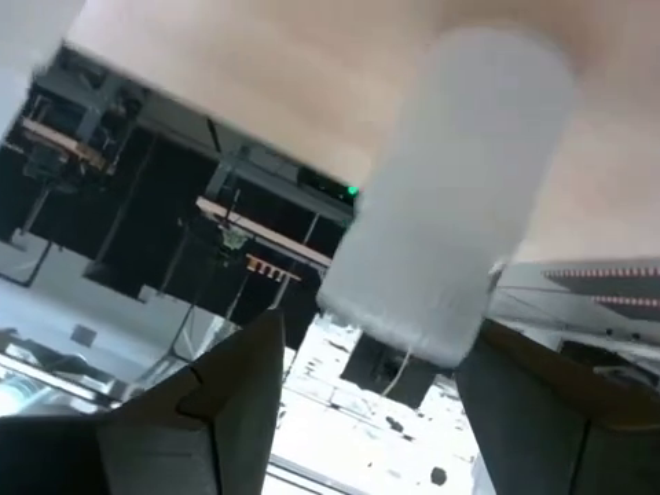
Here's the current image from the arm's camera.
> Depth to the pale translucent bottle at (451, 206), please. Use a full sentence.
In this image, the depth of the pale translucent bottle at (451, 206) is roughly 8 centimeters.
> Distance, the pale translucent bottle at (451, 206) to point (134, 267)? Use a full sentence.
The real-world distance between the pale translucent bottle at (451, 206) and point (134, 267) is approximately 316 centimeters.
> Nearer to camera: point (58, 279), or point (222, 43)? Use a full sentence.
From the camera's viewpoint, the closer of point (58, 279) and point (222, 43) is point (222, 43).
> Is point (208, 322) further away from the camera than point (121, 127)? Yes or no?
Yes.
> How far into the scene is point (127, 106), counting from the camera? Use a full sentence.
From where the picture was taken, point (127, 106) is about 266 centimeters away.
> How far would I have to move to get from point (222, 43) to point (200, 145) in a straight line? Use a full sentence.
As the crow flies, point (222, 43) to point (200, 145) is 295 centimeters.
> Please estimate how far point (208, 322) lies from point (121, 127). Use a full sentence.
The straight-line distance between point (208, 322) and point (121, 127) is 141 centimeters.
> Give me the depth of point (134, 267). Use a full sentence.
Measured from the camera, point (134, 267) is 295 centimeters away.
